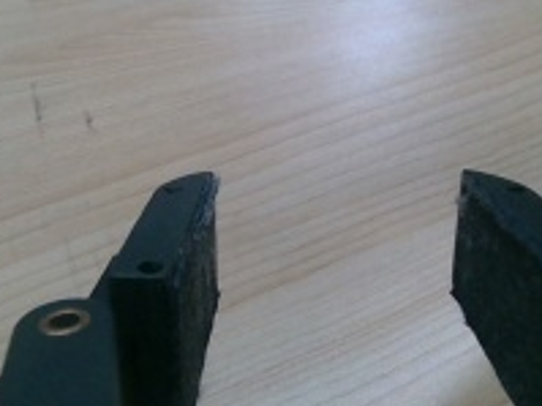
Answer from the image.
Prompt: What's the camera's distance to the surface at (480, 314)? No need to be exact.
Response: About 10 cm.

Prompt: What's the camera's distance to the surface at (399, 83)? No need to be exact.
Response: About 28 cm.

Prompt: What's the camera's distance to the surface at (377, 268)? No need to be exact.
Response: About 21 cm.

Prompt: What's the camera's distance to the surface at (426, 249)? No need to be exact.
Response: About 22 cm.

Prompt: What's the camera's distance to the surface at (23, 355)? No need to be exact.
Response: About 6 cm.

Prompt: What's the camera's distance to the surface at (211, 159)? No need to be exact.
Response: About 25 cm.

